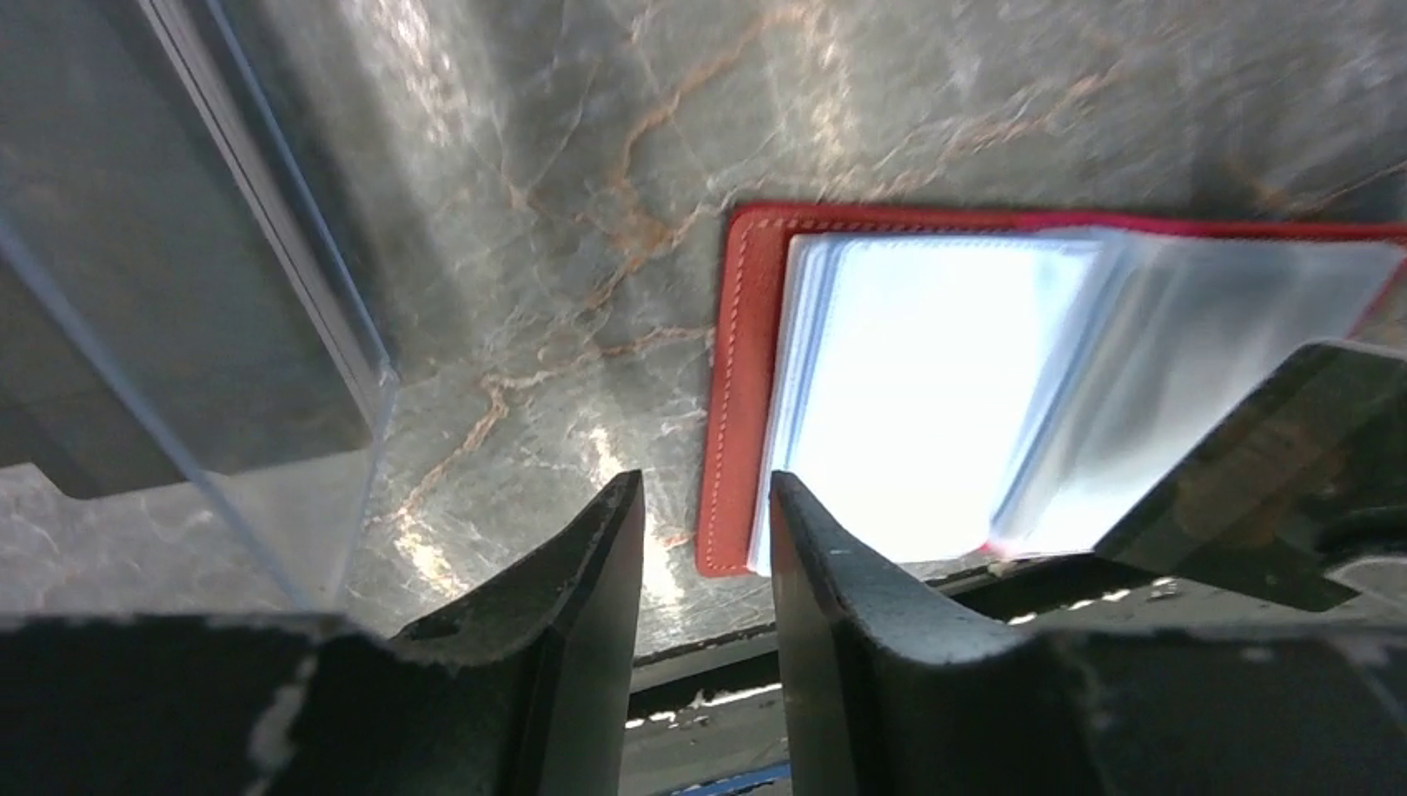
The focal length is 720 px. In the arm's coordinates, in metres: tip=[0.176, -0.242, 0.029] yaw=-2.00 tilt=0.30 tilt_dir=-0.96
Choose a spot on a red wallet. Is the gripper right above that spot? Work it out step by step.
Red wallet: at (764, 224)
Spot straight below the gripper: (690, 422)
Gap right in the image ~ 0.015 m
Gap up in the image ~ 0.049 m
Image right, in the arm's axes = (cos(yaw), sin(yaw)) = (cos(-2.00), sin(-2.00)) = (-0.416, -0.909)
Image up, in the arm's axes = (-sin(yaw), cos(yaw)) = (0.909, -0.416)
Move = gap right * image right + gap up * image up = 0.015 * (-0.416, -0.909) + 0.049 * (0.909, -0.416) = (0.038, -0.034) m
Goal = tip + move = (0.176, -0.242) + (0.038, -0.034) = (0.214, -0.276) m
Distance to move = sqrt(0.038**2 + (-0.034)**2) = 0.051 m
Lined up (within 0.02 m)? 0.051 >= 0.02, so no
